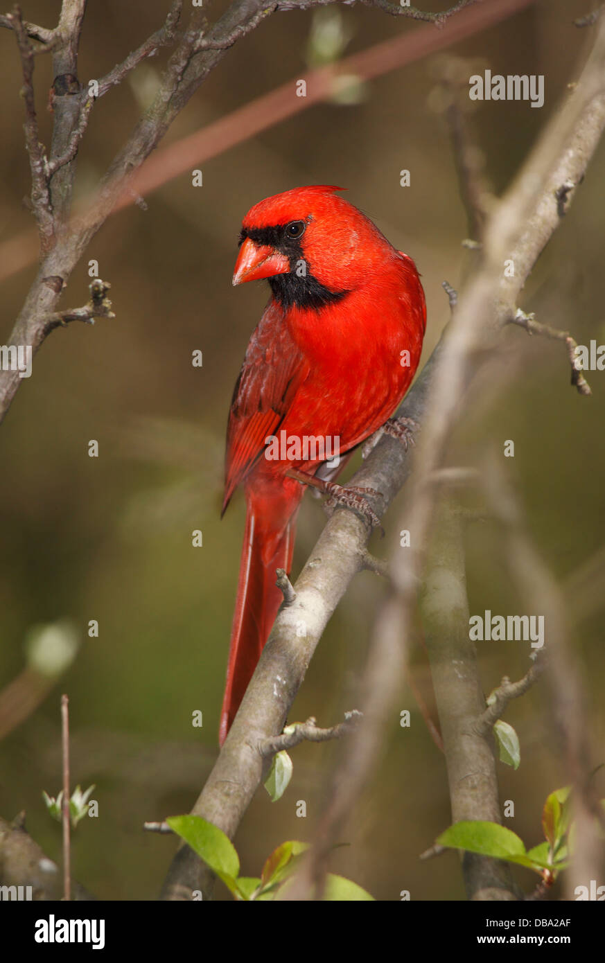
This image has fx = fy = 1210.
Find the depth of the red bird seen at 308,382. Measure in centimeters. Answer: 49.0
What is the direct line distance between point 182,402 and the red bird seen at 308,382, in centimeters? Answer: 5.2
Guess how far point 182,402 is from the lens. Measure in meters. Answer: 0.495
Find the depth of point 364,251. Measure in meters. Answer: 0.475
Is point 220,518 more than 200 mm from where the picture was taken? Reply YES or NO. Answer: YES.
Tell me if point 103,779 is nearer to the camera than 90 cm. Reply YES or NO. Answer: YES.
